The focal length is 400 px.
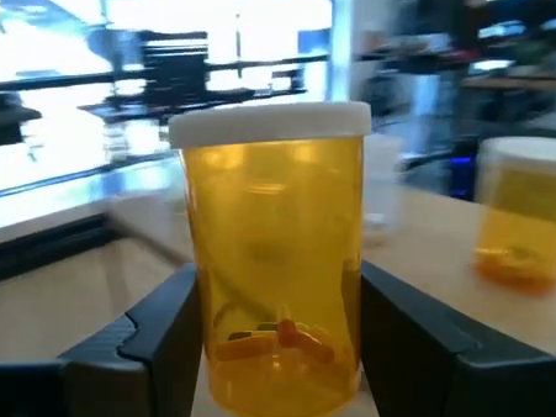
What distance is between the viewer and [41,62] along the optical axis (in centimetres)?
229.3

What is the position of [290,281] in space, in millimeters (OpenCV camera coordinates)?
(2, 15, 85)

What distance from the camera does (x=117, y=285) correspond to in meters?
0.461

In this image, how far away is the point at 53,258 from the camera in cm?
51.0

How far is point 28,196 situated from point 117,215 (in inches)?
116.58

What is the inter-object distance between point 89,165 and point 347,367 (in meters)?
3.017

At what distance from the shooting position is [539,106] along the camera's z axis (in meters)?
2.755

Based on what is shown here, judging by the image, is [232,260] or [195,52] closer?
[232,260]

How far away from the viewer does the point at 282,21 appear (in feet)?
9.875

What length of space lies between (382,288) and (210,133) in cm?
4.9

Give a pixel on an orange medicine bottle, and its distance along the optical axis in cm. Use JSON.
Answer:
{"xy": [273, 264], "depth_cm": 8.4}

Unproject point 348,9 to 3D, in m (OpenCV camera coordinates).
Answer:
(0.539, -1.553, 3.158)

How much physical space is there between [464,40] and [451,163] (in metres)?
1.001

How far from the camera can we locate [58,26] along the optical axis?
89.69 inches

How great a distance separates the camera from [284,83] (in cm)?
315.2

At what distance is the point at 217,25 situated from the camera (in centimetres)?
275.2

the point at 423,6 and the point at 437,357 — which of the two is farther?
the point at 423,6

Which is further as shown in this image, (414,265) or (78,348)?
(414,265)
